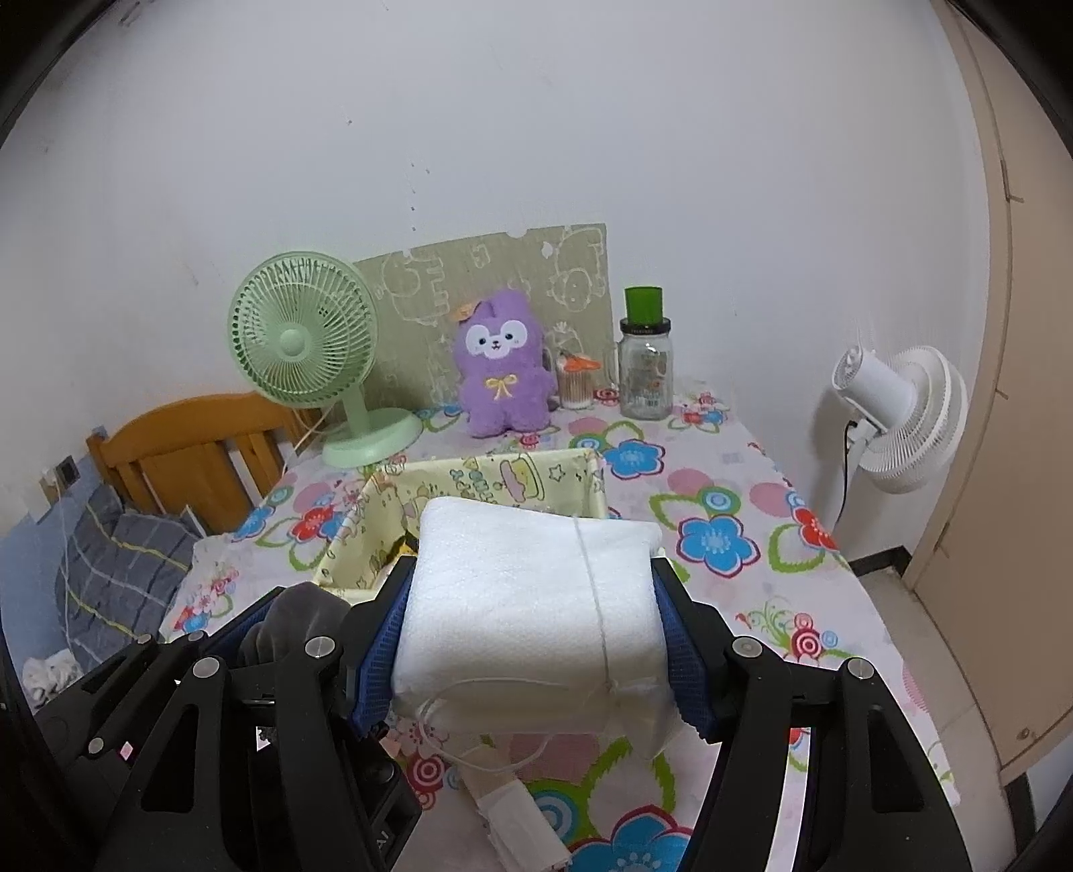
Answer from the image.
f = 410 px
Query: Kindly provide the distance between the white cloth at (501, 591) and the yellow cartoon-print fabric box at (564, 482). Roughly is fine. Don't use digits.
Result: twenty-six centimetres
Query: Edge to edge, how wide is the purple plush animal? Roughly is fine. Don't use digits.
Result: twelve centimetres
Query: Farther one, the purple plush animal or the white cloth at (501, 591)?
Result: the purple plush animal
